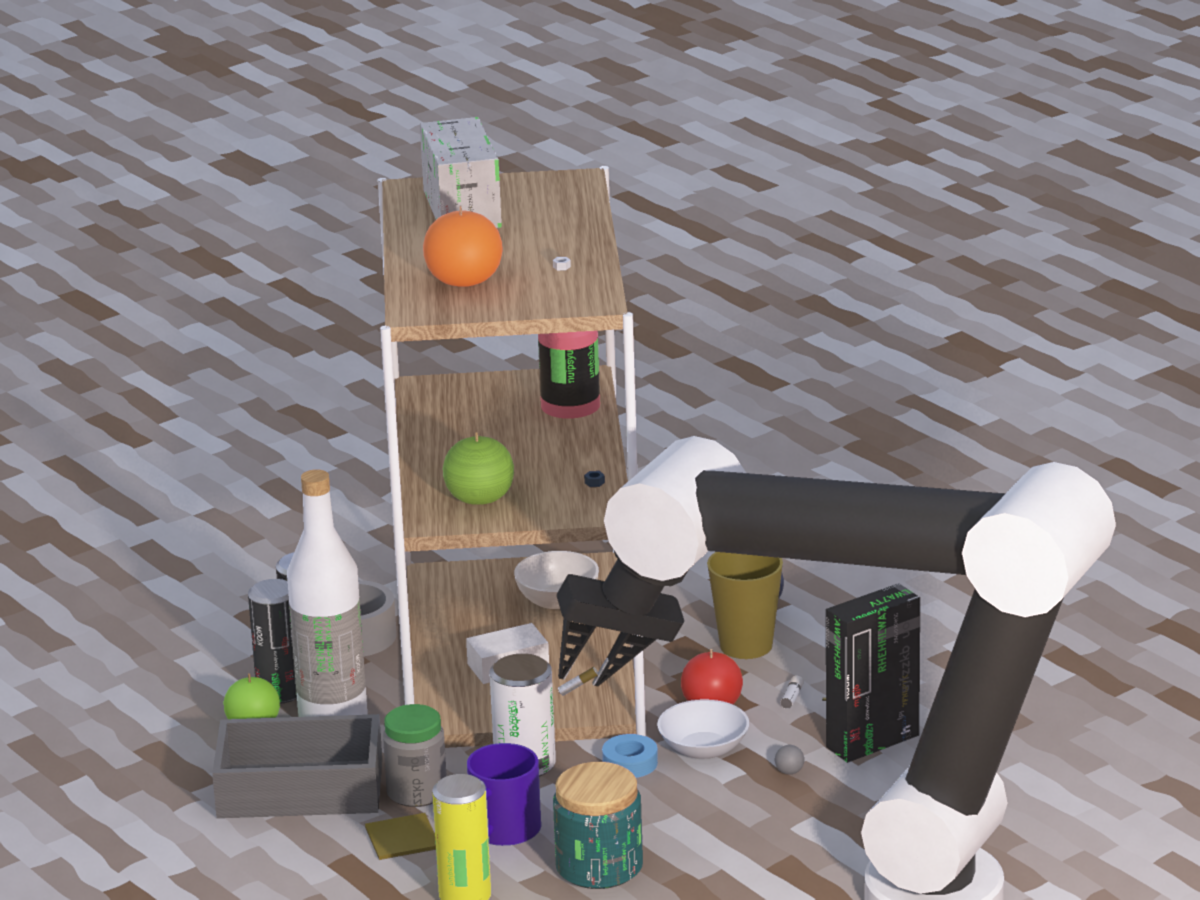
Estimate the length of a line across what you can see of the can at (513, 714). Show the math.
Physical size ≈ 6.5 cm
Endpoints: (492, 716), (553, 713)
Size in pixels = √((553 − 492)² + (716 − 713)²) = 61 px
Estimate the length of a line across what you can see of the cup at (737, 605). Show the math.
Physical size ≈ 7.1 cm
Endpoints: (713, 603), (776, 609)
Size in pixels = √((776 − 713)² + (609 − 603)²) = 63 px
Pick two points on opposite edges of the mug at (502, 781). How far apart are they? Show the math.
Physical size ≈ 10.9 cm
Endpoints: (501, 743), (506, 845)
Size in pixels = √((506 − 501)² + (845 − 743)²) = 102 px
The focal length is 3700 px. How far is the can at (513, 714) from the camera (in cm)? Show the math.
Depth = focal length × physical size ÷ size in pixels = 3700 × 6.5 ÷ 61 = 394.3 cm
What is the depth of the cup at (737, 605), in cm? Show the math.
Depth = focal length × physical size ÷ size in pixels = 3700 × 7.1 ÷ 63 = 417.0 cm
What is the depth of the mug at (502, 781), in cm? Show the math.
Depth = focal length × physical size ÷ size in pixels = 3700 × 10.9 ÷ 102 = 395.4 cm
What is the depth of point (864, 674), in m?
3.922
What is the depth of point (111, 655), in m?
4.214
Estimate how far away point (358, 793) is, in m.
3.889
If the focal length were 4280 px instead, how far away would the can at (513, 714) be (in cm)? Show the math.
Depth = focal length × physical size ÷ size in pixels = 4280 × 6.5 ÷ 61 = 456.1 cm
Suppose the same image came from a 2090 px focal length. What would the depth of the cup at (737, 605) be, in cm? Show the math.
Depth = focal length × physical size ÷ size in pixels = 2090 × 7.1 ÷ 63 = 235.5 cm
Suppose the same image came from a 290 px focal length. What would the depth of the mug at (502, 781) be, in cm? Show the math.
Depth = focal length × physical size ÷ size in pixels = 290 × 10.9 ÷ 102 = 31.0 cm
